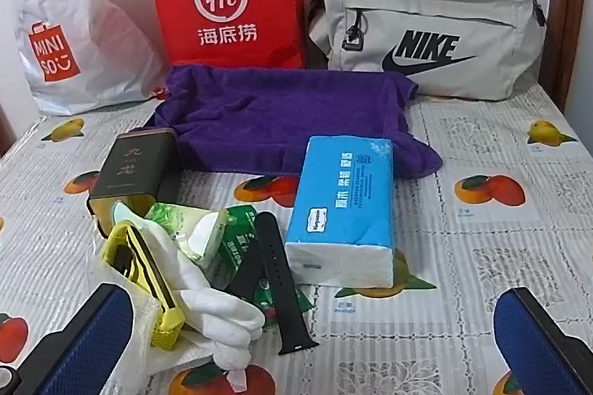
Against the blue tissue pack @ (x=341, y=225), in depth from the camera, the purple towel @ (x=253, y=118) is farther.
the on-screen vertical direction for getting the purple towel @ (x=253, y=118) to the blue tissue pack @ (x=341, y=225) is down
